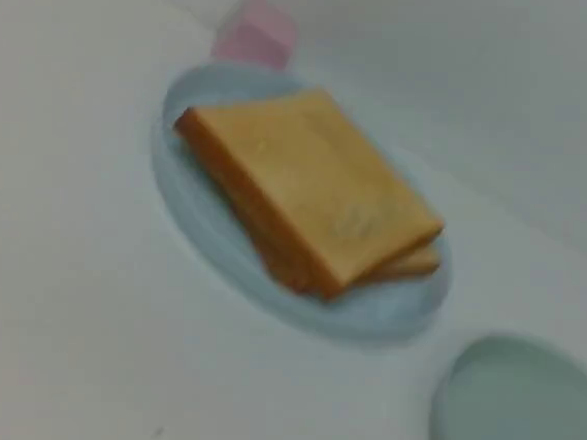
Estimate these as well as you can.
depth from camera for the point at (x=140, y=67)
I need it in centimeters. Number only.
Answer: 47.5
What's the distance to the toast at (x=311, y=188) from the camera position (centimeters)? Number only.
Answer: 44.8
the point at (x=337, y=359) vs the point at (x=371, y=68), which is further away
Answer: point at (x=371, y=68)
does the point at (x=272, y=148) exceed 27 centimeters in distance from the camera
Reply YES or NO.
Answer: YES
